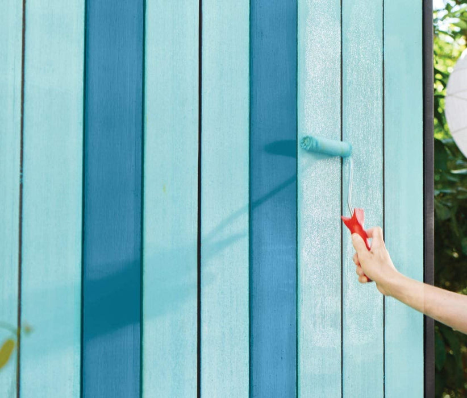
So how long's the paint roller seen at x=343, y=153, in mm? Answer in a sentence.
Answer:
The estimate for the length of the paint roller seen at x=343, y=153 is 300 mm.
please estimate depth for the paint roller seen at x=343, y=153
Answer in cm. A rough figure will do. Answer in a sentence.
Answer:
In this image, the depth of the paint roller seen at x=343, y=153 is roughly 175 cm.
